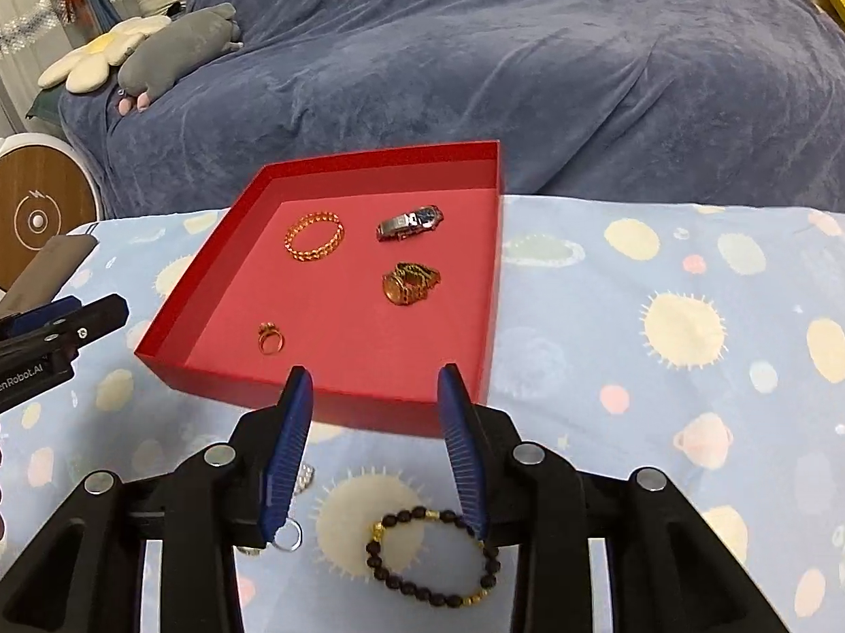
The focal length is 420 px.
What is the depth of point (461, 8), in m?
0.847
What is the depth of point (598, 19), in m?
0.659
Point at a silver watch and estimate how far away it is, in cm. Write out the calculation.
Position in the image: (411, 223)
Opposite edges: (377, 234), (443, 213)
Apparent size = sqrt((443 - 377)**2 + (234 - 213)**2) = 69 px
Physical size ~ 5.8 cm
Distance from the camera = focal length * physical size / apparent size = 420 * 5.8 / 69 = 35.3 cm
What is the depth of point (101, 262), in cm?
47.1
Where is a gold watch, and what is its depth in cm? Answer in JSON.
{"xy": [409, 284], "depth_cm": 29.6}
